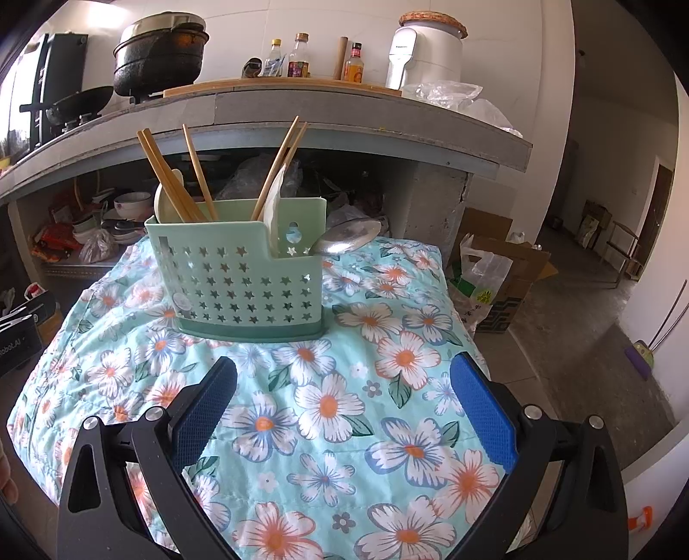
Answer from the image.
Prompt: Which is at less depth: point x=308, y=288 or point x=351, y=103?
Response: point x=308, y=288

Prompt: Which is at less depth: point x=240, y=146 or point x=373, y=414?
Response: point x=373, y=414

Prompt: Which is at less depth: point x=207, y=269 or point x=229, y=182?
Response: point x=207, y=269

